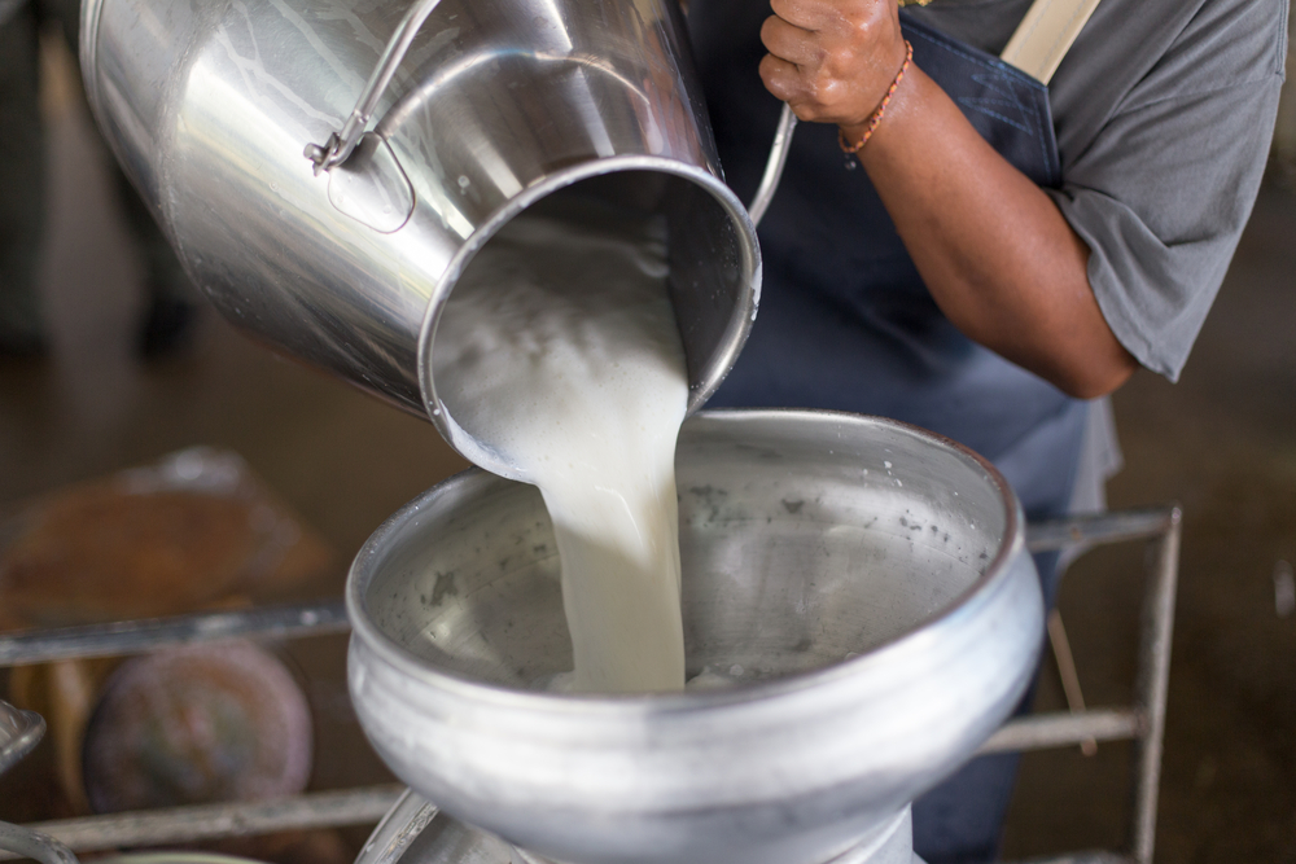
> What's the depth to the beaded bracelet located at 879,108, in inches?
31.3 in.
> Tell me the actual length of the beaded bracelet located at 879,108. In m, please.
0.063 m.
